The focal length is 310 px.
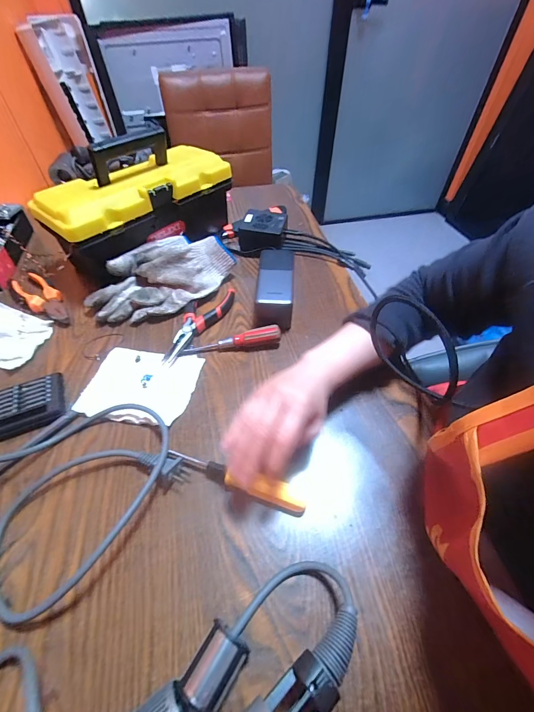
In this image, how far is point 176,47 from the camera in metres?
1.18

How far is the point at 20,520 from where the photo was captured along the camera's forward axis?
0.29 m

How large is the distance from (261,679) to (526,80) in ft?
7.35

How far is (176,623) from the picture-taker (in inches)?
9.80

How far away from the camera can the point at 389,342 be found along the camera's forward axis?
355 millimetres

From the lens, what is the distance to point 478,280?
278mm

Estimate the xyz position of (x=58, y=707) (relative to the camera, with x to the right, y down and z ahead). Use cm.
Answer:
(-14.6, 24.5, 21.9)

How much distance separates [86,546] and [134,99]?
177.0 centimetres

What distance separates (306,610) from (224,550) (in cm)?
8.2

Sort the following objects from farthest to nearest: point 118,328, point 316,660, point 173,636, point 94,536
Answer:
1. point 118,328
2. point 94,536
3. point 173,636
4. point 316,660

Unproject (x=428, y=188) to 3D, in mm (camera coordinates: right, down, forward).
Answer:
(1008, -1051, 1960)

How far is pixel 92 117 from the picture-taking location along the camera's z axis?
1.16m

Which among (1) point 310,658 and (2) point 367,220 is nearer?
(1) point 310,658

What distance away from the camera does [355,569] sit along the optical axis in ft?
0.90

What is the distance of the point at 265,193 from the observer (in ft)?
2.48

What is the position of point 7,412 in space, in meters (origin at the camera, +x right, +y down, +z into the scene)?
(-0.293, 0.064, 0.352)

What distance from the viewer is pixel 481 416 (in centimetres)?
20.9

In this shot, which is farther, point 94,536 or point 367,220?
point 367,220

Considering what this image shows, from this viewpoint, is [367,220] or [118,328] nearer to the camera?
[118,328]

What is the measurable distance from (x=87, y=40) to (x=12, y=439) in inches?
56.51

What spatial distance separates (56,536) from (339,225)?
2057 mm

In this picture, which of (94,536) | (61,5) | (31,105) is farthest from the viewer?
(61,5)

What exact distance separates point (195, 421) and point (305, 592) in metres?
0.20
